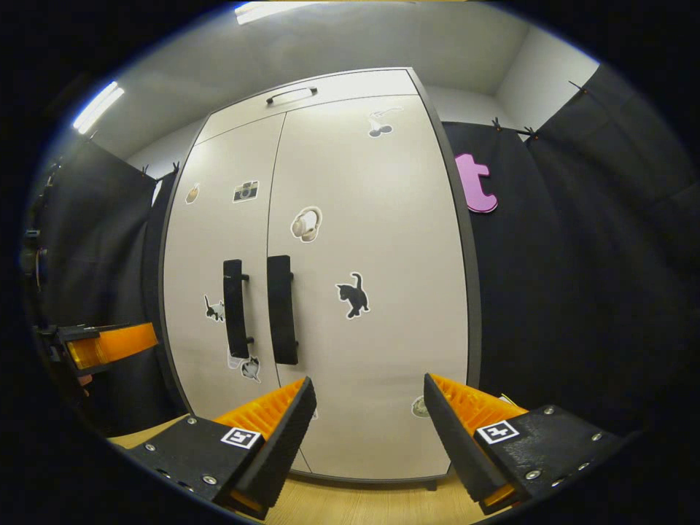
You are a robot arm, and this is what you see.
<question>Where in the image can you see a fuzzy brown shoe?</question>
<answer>No fuzzy brown shoe visible.</answer>
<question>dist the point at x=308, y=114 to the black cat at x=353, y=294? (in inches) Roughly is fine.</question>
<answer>15</answer>
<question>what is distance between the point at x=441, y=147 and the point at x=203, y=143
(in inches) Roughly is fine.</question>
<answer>20</answer>
